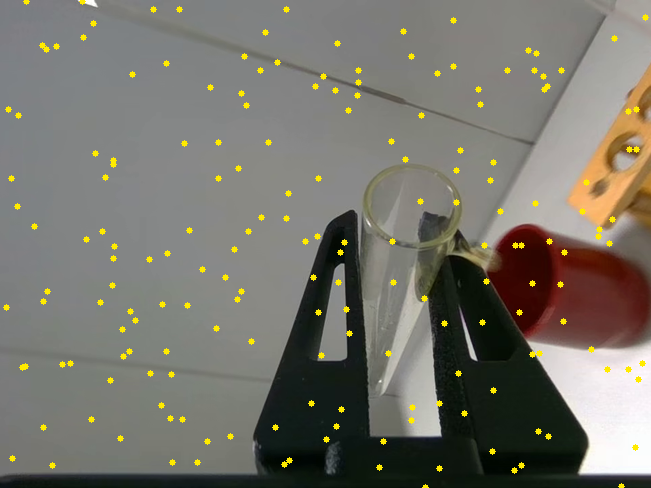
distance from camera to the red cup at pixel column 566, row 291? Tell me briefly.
It's roughly 10.3 inches from the lens.
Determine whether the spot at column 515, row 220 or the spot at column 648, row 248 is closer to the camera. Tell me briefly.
The closer one is the spot at column 648, row 248.
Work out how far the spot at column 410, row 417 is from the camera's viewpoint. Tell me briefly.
Close to 22.6 inches.
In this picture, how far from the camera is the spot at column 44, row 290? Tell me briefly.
That's 19.3 inches.
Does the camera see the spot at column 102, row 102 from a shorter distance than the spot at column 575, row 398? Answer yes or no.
no
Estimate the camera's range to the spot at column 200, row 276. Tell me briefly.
It's about 19.9 inches away.
